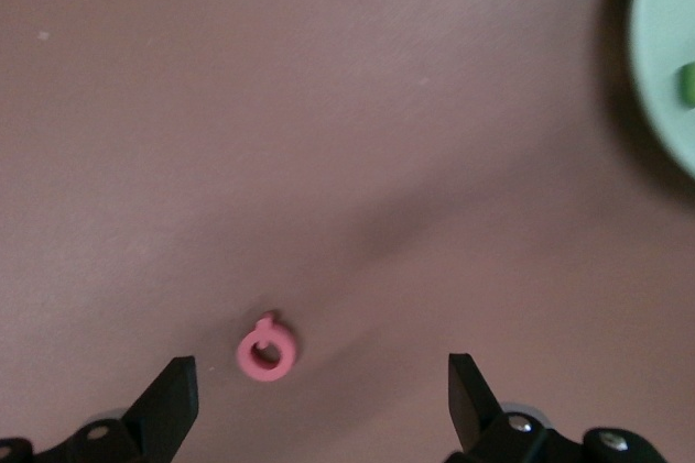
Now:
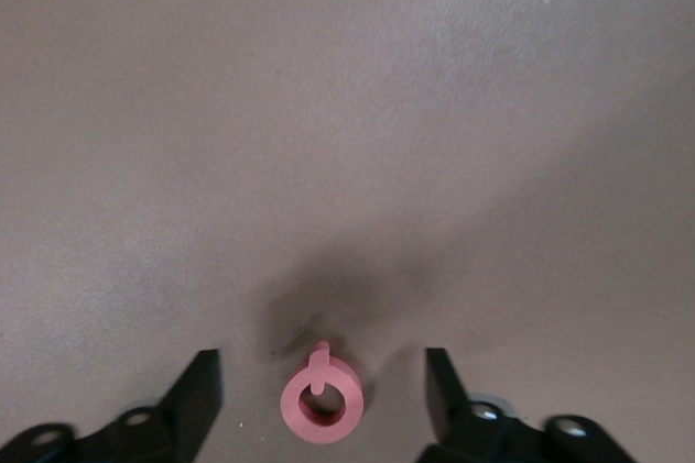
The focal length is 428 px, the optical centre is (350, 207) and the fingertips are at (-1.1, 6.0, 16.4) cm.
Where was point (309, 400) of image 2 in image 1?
[257, 352]
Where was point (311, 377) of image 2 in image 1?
[258, 337]
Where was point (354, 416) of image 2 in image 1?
[289, 362]
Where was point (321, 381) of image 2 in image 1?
[265, 339]
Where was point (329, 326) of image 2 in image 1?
[272, 302]
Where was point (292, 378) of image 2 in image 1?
[245, 338]
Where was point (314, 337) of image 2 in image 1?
[261, 309]
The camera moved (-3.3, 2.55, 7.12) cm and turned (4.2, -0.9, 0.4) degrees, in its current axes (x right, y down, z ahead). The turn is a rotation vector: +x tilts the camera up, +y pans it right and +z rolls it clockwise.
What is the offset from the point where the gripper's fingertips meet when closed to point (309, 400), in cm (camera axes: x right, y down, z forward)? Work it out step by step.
Same point in image 1: (257, 352)
Lens distortion: small
With the camera's turn undone = (257, 352) rotated by (-4.2, 0.9, -0.4) degrees = (263, 388)
Disparity in x = 263 - 309 = -46 px
Pixels from centre = 263 - 350 = -87 px
Depth = (focal length * move right - pixels from centre * move ahead) / disparity = (428 * (-3.3) - (-87) * 7.12) / (-46) = (-1412.4 - (-619.44)) / (-46) = -792.96 / (-46) = 17.2 cm
Right of the camera = (x - centre x) * depth / focal length = (309 - 350) * 17.2 / 428 = -1.6 cm
Down from the camera = (y - centre y) * depth / focal length = (400 - 207) * 17.2 / 428 = 7.8 cm
Offset = (right, down, depth) - fingertips = (-1.6, 7.8, 17.2) - (-1.1, 6.0, 16.4) = (-0.5, 1.8, 0.8) cm
If I closed now, would that point be between the fingertips? no
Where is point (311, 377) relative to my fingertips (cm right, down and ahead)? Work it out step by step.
Same point in image 1: (258, 337)
Lens distortion: small
With the camera's turn undone = (258, 337) rotated by (-4.2, 0.9, -0.4) degrees = (264, 372)
Disparity in x = 264 - 311 = -47 px
Pixels from centre = 264 - 350 = -86 px
Depth = (focal length * move right - pixels from centre * move ahead) / disparity = (428 * (-3.3) - (-86) * 7.12) / (-47) = (-1412.4 - (-612.32)) / (-47) = -800.08 / (-47) = 17.0 cm
Right of the camera = (x - centre x) * depth / focal length = (311 - 350) * 17.0 / 428 = -1.5 cm
Down from the camera = (y - centre y) * depth / focal length = (377 - 207) * 17.0 / 428 = 6.8 cm
Offset = (right, down, depth) - fingertips = (-1.5, 6.8, 17.0) - (-1.1, 6.0, 16.4) = (-0.4, 0.8, 0.6) cm
If I closed now, would that point be between the fingertips? maybe
